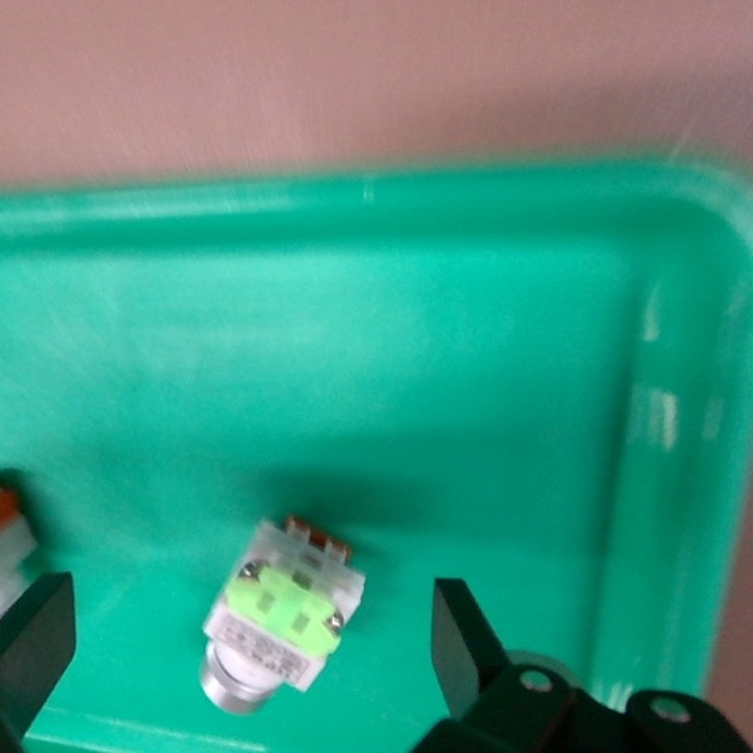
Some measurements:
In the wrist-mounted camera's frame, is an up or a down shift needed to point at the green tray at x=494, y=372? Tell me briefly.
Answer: Nudge it up.
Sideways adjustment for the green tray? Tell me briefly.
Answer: It comes to 68 millimeters right.
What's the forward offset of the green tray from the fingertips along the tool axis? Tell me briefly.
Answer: Still 14 millimeters.
